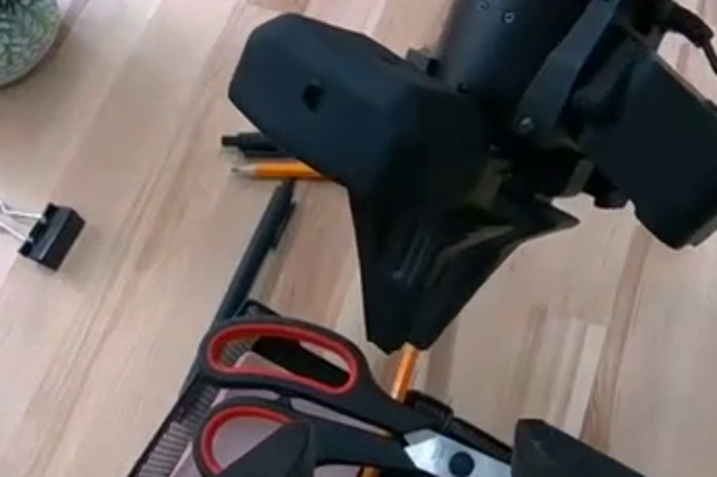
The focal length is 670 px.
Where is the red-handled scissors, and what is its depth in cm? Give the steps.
Pixel: (349, 395)
Opposite edges: (314, 400), (333, 332)
Size in pixels = sqrt((333 - 314)^2 + (400 - 332)^2) = 71 px
Physical size: about 3.2 cm
Depth = focal length * physical size / size in pixels = 670 * 3.2 / 71 = 30.2 cm
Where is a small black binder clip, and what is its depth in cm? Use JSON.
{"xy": [50, 239], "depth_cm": 35.2}
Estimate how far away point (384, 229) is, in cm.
22.1
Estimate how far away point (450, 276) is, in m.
0.234
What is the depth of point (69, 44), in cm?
40.6
